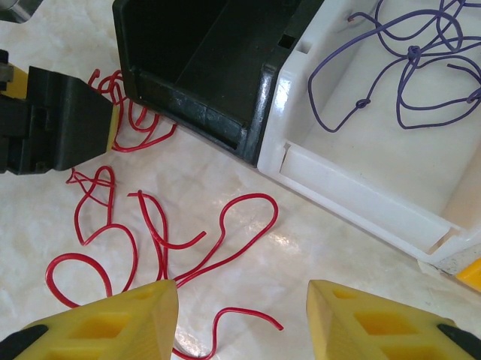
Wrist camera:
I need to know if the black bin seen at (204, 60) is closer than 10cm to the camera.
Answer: Nope.
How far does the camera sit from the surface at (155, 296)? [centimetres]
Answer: About 7.7cm.
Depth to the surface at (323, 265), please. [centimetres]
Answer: About 19.3cm.
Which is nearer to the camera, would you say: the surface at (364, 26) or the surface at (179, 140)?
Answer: The surface at (364, 26).
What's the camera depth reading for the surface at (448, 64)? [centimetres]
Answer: About 19.6cm.
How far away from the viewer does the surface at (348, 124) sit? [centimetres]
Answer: About 20.6cm.
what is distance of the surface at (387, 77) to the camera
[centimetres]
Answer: About 20.6cm.
